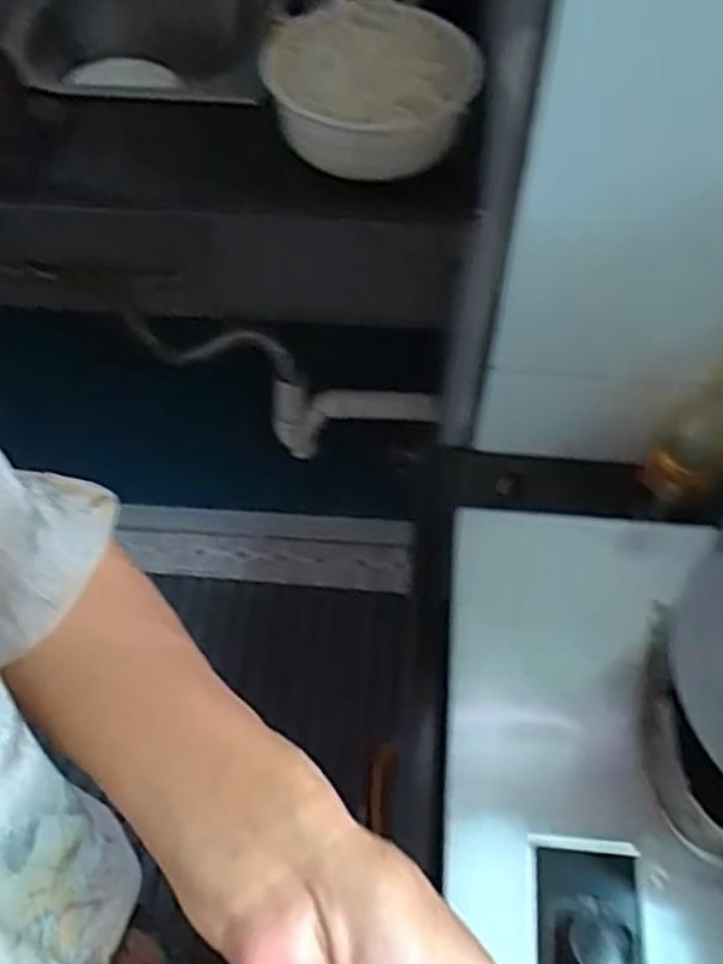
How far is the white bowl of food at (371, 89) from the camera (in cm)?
83.7
